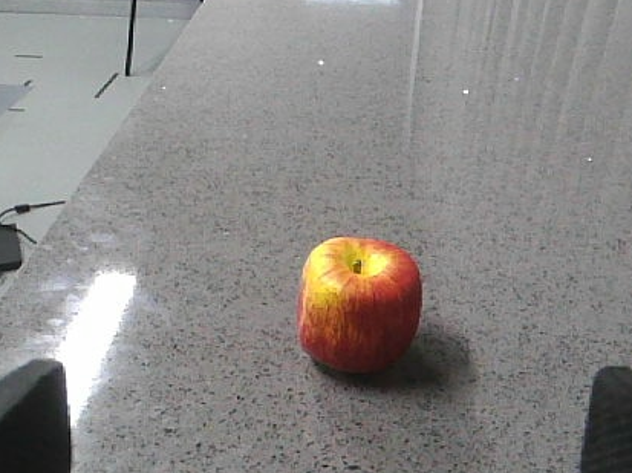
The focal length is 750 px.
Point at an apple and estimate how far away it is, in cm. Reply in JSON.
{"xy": [358, 313], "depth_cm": 38.7}
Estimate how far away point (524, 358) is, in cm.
44.0
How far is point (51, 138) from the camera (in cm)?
267.8
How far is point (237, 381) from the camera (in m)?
0.42
